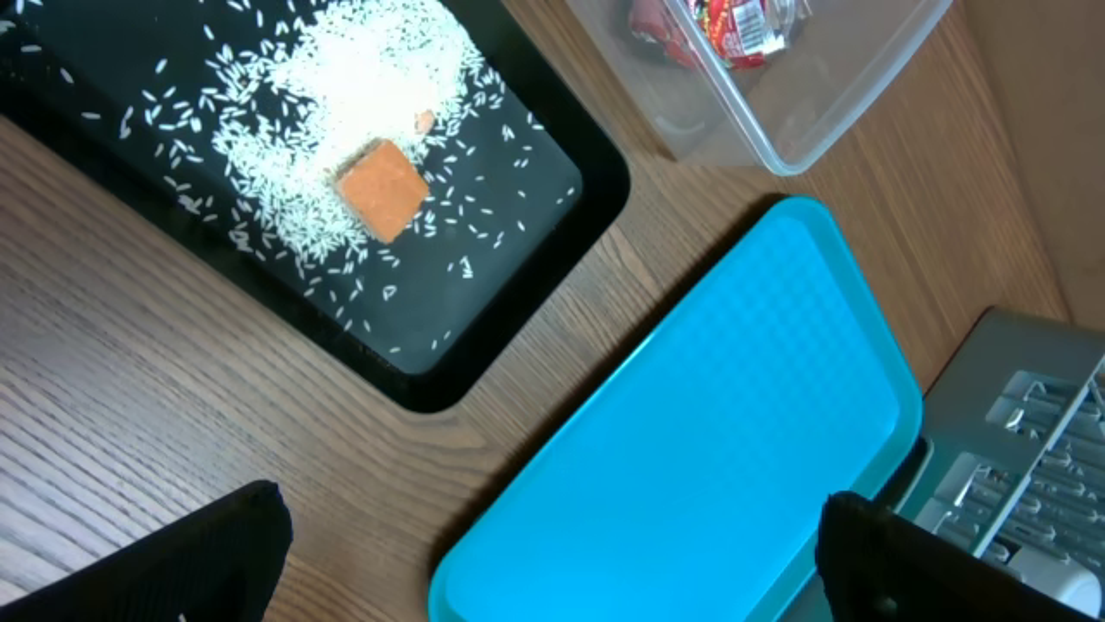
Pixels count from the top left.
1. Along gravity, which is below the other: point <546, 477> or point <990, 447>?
point <546, 477>
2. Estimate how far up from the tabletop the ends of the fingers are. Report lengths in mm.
247 mm
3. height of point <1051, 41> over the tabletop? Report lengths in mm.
46 mm
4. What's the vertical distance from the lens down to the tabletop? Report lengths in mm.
327 mm
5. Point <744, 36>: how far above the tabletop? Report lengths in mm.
22 mm
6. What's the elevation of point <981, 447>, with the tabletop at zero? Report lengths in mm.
64 mm
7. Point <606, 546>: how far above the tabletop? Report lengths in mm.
0 mm
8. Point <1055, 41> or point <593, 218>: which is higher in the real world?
point <1055, 41>
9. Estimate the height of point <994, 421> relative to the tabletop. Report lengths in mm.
62 mm
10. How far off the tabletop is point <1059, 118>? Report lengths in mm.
39 mm
